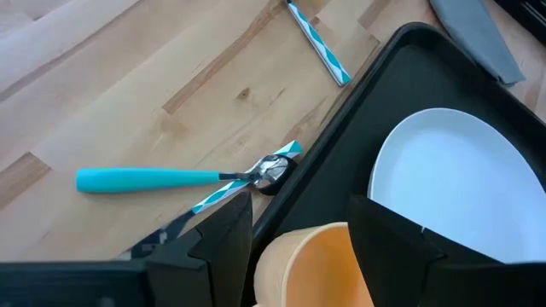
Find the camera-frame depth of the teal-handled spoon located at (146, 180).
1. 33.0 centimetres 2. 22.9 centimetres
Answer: 2.
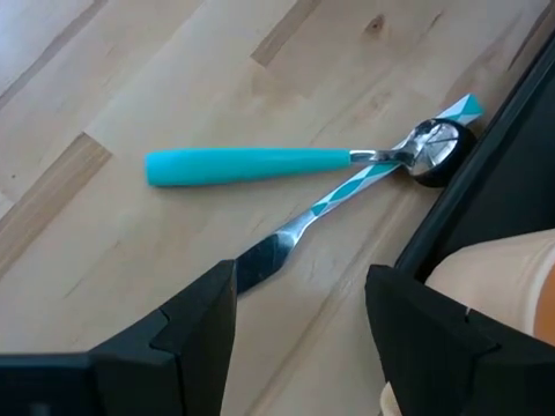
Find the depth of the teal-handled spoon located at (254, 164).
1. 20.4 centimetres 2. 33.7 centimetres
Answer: 1.
